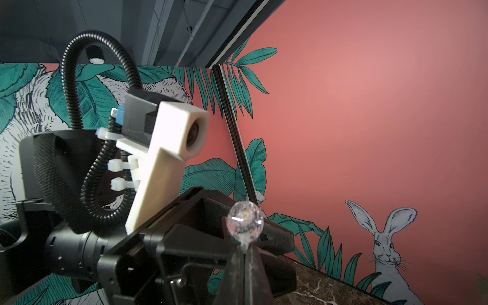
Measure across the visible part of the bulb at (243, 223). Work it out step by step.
Actual size ≈ 1.7 cm
Edges: (231, 235), (260, 208)
Size in the image = √((260 - 231)² + (235 - 208)²) = 40 px
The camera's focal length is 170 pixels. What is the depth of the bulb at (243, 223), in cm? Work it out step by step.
Depth = focal length · actual size / size in the image = 170 · 1.7 / 40 = 7.2 cm
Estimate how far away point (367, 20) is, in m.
0.426
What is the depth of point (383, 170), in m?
0.472
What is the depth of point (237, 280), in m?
0.068
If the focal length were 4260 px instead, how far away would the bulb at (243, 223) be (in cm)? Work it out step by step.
Depth = focal length · actual size / size in the image = 4260 · 1.7 / 40 = 181.1 cm
